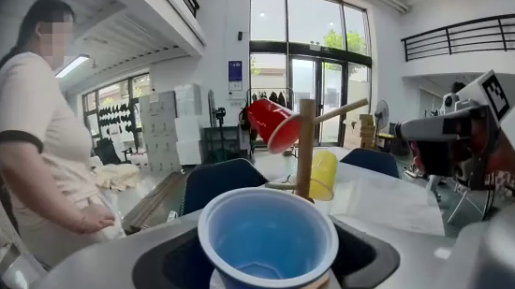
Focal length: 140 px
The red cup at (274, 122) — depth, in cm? Close to 19.2 cm.
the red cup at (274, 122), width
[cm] I'd estimate 5.6 cm.
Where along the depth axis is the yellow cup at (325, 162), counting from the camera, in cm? Somewhere near 23.5 cm.
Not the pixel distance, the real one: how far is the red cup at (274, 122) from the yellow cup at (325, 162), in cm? Estimated: 11.5 cm.
